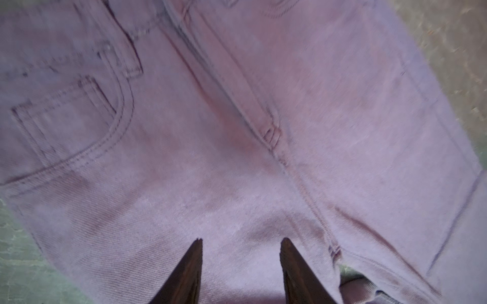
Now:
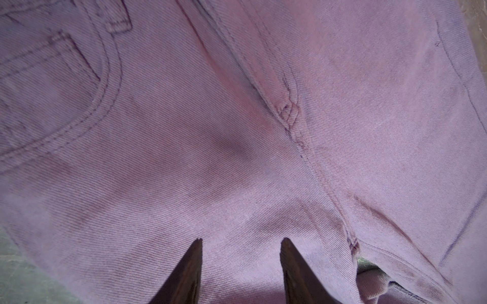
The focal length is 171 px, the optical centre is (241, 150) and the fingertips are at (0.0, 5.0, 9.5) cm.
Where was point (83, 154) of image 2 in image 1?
[99, 172]
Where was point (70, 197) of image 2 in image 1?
[87, 208]
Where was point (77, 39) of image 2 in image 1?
[100, 82]
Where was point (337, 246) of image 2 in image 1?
[318, 253]
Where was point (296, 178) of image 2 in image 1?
[280, 192]
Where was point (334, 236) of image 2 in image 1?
[315, 243]
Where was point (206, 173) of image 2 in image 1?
[200, 188]
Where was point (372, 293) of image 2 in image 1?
[358, 300]
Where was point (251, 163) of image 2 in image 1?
[240, 178]
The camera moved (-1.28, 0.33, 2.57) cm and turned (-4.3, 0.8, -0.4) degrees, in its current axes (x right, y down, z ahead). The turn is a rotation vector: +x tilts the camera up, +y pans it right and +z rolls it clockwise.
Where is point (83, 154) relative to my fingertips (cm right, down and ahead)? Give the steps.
In image 1: (99, 172)
Lens distortion: small
With the camera's turn undone = (99, 172) rotated by (4.3, -0.8, 0.4) degrees = (96, 158)
Disparity in x = 96 − 83 = 13 px
Pixels from centre = 96 − 241 = -145 px
Depth = (focal length × move right − pixels from centre × move ahead) / disparity = (171 × (-1.28) − (-145) × 2.57) / 13 = (-218.88 − (-372.65)) / 13 = 153.77 / 13 = 11.8 cm
Right of the camera = (x − centre x) × depth / focal length = (83 − 241) × 11.8 / 171 = -10.9 cm
Down from the camera = (y − centre y) × depth / focal length = (154 − 150) × 11.8 / 171 = 0.3 cm
Offset = (right, down, depth) − fingertips = (-10.9, 0.3, 11.8) − (0.0, 5.0, 9.5) = (-10.9, -4.7, 2.3) cm
Would closing now pinch that exact spot? no
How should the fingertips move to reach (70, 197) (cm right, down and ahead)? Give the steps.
In image 1: (87, 208)
Lens distortion: small
With the camera's turn undone = (87, 208) rotated by (4.3, -0.8, 0.4) degrees = (86, 194)
Disparity in x = 86 − 70 = 16 px
Pixels from centre = 86 − 241 = -155 px
Depth = (focal length × move right − pixels from centre × move ahead) / disparity = (171 × (-1.28) − (-155) × 2.57) / 16 = (-218.88 − (-398.35)) / 16 = 179.47 / 16 = 11.2 cm
Right of the camera ≈ -11.3 cm
Down from the camera ≈ 2.9 cm
Offset = (right, down, depth) − fingertips = (-11.3, 2.9, 11.2) − (0.0, 5.0, 9.5) = (-11.3, -2.1, 1.7) cm
Would closing now pinch that exact spot? no
